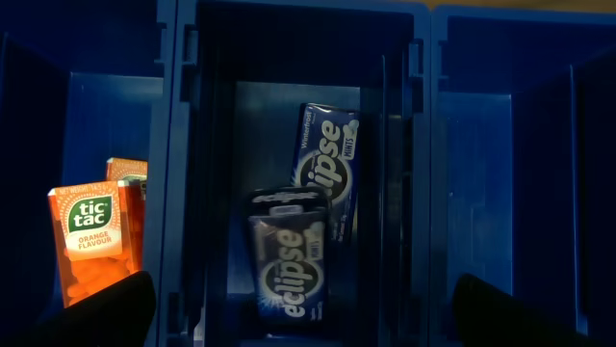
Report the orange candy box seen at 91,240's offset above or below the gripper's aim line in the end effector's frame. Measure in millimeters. 20 mm down
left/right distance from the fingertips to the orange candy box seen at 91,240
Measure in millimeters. 100 mm left
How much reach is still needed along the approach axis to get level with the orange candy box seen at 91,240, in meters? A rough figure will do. 0.04 m
